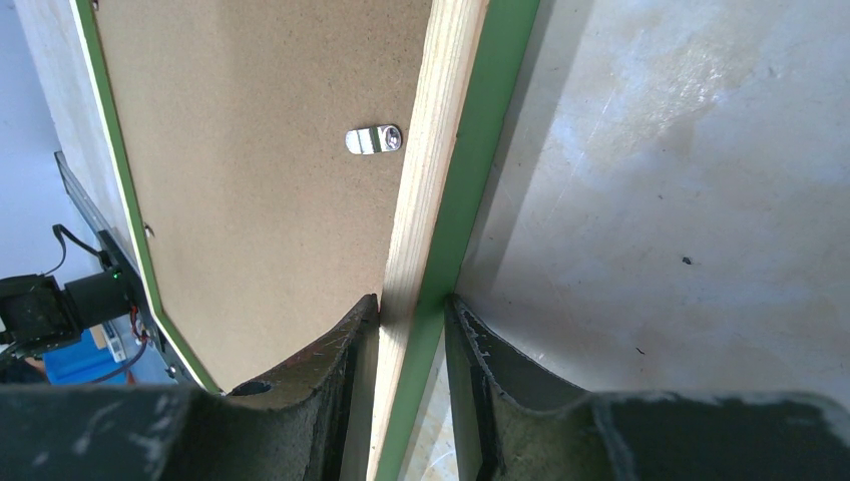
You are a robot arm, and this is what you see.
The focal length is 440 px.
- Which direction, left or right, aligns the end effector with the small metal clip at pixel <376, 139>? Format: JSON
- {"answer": "left"}
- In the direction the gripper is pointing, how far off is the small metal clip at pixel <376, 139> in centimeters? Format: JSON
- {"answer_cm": 2.9}
